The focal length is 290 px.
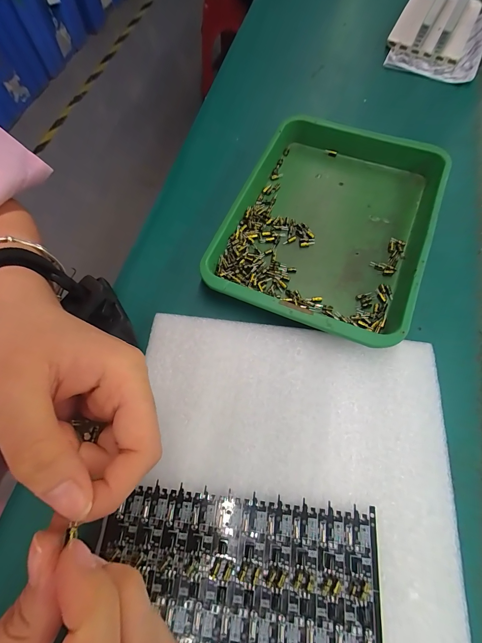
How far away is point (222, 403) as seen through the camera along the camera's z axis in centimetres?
21.2

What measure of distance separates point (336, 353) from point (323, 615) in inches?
6.09

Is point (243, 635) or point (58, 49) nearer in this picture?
point (243, 635)

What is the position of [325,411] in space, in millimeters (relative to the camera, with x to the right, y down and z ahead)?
(60, 64, 207)

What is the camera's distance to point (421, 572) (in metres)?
0.172

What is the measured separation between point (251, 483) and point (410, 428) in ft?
0.380

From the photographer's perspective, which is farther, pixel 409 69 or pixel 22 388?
pixel 409 69

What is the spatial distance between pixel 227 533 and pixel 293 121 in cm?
35.9

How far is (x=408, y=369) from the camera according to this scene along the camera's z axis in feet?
0.710

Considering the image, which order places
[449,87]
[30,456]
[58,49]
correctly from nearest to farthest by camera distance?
[30,456] → [449,87] → [58,49]

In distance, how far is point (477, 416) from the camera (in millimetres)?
215

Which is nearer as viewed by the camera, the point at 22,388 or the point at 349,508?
the point at 22,388

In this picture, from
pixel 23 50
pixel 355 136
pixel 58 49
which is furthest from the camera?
pixel 58 49

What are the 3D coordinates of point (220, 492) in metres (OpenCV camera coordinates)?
(-0.013, 0.110, 0.188)

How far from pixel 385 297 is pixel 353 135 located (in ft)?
0.564

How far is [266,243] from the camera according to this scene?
0.867ft

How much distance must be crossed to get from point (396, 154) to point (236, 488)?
1.085ft

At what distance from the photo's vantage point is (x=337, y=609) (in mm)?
164

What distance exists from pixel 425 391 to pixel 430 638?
0.137 meters

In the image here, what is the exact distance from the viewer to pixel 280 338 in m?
0.226

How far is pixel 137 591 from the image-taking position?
10.0cm

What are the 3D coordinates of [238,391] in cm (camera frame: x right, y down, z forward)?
(-0.2, 5.1, 21.5)

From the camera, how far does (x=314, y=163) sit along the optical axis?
308 millimetres
